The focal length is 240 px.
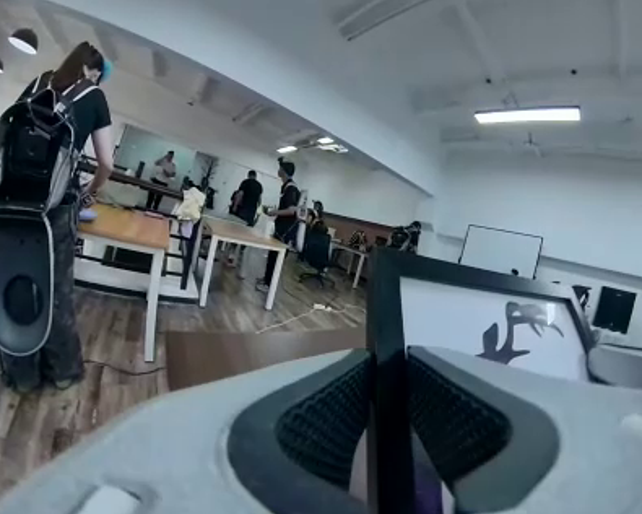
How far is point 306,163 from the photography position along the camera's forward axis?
5537 millimetres

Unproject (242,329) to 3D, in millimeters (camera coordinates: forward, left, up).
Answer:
(2255, 708, -646)

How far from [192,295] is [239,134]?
396.0 cm

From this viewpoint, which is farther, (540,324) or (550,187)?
(550,187)

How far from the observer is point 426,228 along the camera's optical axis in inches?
162.70

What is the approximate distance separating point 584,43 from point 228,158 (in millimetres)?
6024

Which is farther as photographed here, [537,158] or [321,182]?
[321,182]

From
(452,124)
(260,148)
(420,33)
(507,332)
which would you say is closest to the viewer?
(507,332)

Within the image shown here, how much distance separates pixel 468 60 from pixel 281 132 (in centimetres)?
408.5

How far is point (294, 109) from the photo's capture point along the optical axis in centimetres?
241.4

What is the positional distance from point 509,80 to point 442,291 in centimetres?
342.5

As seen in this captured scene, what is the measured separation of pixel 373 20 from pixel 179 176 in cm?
459.8

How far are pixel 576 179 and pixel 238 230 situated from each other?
179.30 inches

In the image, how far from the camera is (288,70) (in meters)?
2.235

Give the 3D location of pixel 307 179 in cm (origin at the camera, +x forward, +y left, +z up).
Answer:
(589.4, 36.1, 185.6)

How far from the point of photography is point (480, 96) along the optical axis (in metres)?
2.386

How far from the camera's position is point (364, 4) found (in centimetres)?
184.8

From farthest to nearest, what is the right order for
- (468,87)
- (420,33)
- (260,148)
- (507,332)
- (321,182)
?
(321,182) → (260,148) → (468,87) → (420,33) → (507,332)

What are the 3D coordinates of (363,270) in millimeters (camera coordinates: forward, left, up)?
(4871, -822, -283)

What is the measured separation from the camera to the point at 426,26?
5.896ft

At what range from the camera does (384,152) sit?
3162mm

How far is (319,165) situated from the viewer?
585.8 cm

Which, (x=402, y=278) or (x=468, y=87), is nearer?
(x=402, y=278)
